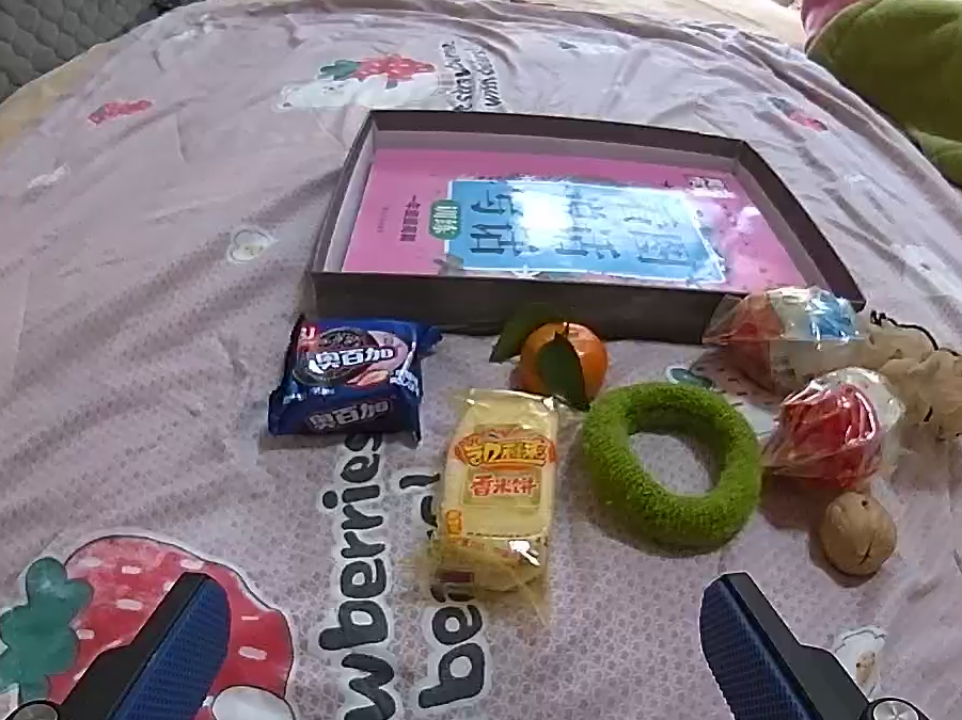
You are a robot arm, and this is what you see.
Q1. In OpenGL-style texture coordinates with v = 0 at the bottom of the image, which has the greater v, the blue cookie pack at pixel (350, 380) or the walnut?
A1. The blue cookie pack.

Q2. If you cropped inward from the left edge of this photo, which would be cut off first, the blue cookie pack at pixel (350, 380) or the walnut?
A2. The blue cookie pack.

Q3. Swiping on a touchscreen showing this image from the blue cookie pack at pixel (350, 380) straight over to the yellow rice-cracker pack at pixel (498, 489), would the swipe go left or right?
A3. Right.

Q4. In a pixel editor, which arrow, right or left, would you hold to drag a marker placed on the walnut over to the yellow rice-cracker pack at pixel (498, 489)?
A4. Left.

